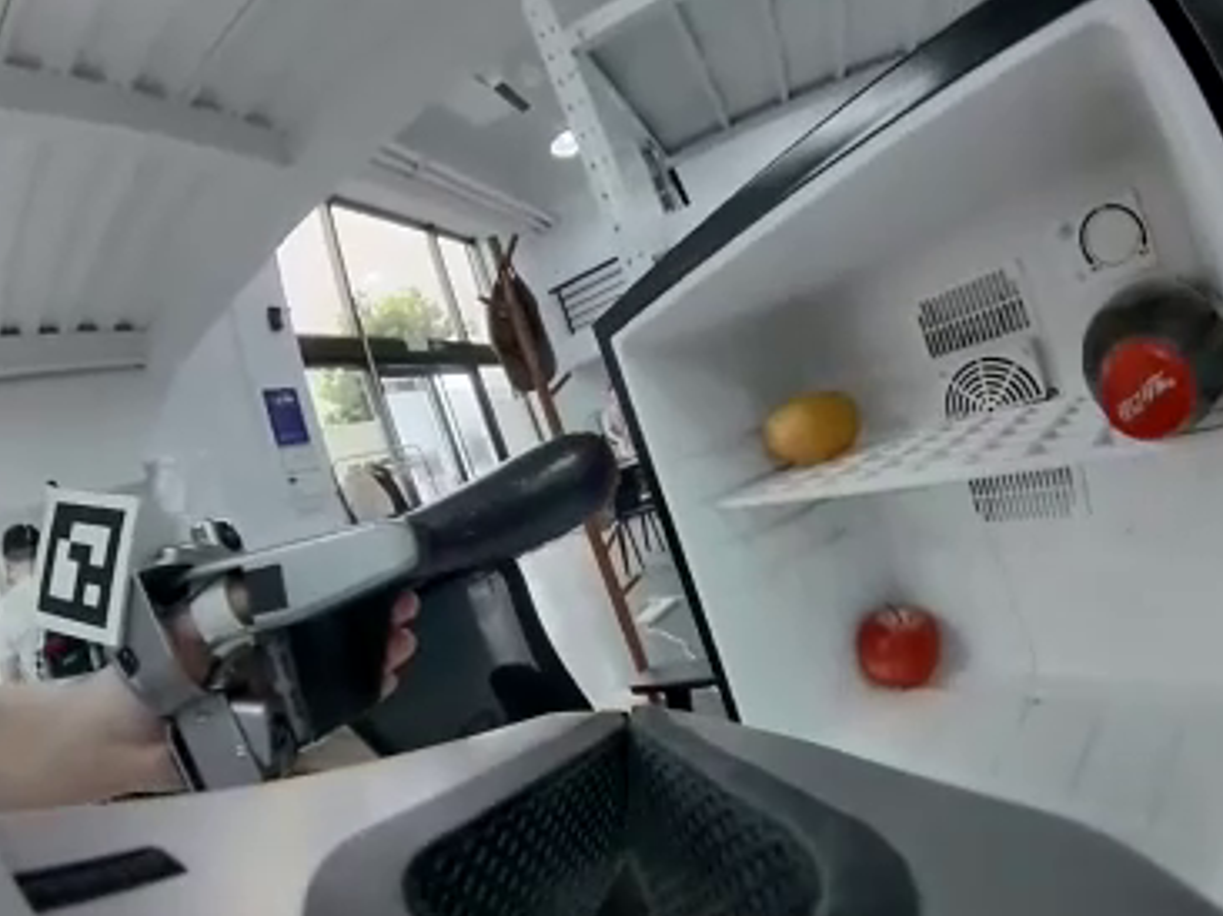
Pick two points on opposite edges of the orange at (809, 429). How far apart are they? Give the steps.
Actual span: about 7.9 cm
Endpoints: (763, 429), (857, 429)
Apparent span = 857 - 763 = 94 px
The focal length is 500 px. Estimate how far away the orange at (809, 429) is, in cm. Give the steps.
Depth = focal length * actual span / apparent span = 500 * 7.9 / 94 = 42.0 cm
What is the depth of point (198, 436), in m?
2.569
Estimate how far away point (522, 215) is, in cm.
588.3
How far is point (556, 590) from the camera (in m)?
4.380
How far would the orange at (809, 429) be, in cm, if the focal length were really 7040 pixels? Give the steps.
Depth = focal length * actual span / apparent span = 7040 * 7.9 / 94 = 591.7 cm
